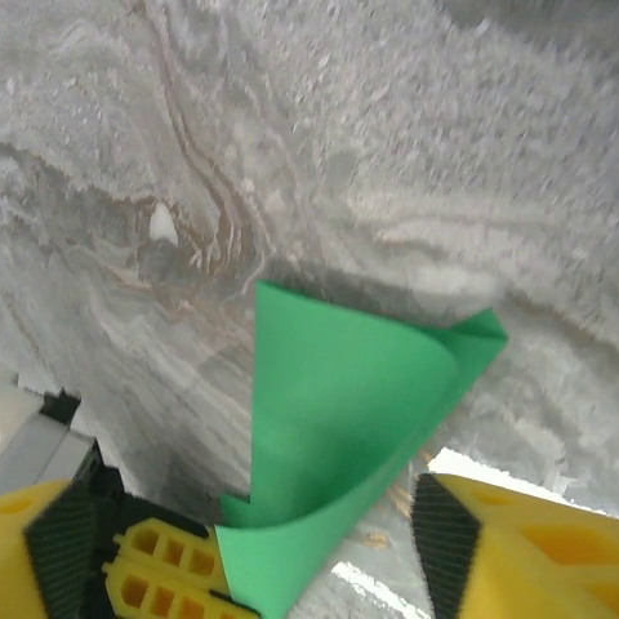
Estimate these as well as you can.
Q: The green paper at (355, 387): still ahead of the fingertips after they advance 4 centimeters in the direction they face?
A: yes
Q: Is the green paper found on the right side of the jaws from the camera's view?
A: yes
